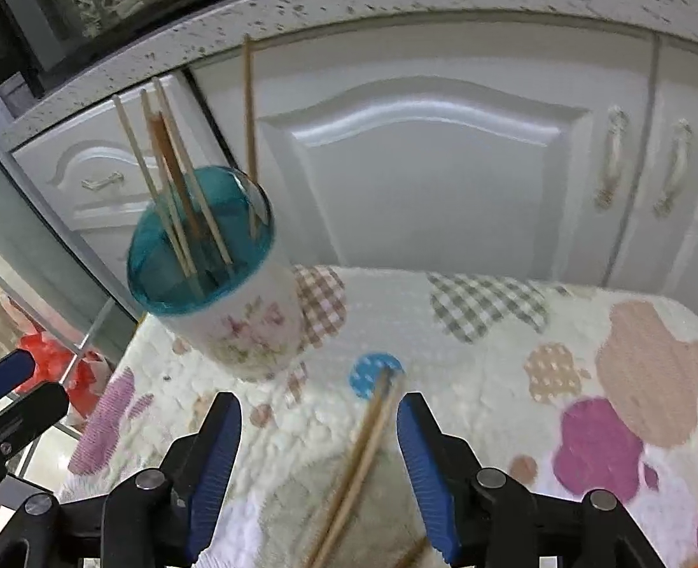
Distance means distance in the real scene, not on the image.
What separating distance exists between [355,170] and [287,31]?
0.17 meters

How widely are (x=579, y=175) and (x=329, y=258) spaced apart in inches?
13.07

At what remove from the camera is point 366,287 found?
1.160ft

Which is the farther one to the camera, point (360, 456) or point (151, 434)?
point (151, 434)

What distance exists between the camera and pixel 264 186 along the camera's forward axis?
0.45m

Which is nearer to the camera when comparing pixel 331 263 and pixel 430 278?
pixel 430 278

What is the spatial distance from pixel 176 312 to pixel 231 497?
0.478ft

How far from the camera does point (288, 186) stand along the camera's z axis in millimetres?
445

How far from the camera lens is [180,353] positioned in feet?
1.17

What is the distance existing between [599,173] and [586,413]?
219 millimetres

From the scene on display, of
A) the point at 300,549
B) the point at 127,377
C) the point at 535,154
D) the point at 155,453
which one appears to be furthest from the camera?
the point at 127,377

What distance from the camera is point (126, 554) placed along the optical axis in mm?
49

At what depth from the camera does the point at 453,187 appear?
0.38 metres

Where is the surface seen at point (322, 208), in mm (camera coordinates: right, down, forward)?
(-31, -89, 458)

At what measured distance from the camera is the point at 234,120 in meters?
0.38

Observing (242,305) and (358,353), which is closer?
(242,305)

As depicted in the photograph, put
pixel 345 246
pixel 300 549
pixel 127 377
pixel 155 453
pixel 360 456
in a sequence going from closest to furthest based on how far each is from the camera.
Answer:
pixel 300 549, pixel 360 456, pixel 155 453, pixel 127 377, pixel 345 246

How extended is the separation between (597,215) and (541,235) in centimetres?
7.0

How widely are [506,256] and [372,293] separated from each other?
0.19 meters

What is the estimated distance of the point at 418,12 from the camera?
247 mm

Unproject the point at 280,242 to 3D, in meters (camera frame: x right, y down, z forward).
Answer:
(-0.048, -0.029, 0.270)

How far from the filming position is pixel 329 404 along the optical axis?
29.1 centimetres

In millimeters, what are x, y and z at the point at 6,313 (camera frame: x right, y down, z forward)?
(-975, 71, 802)
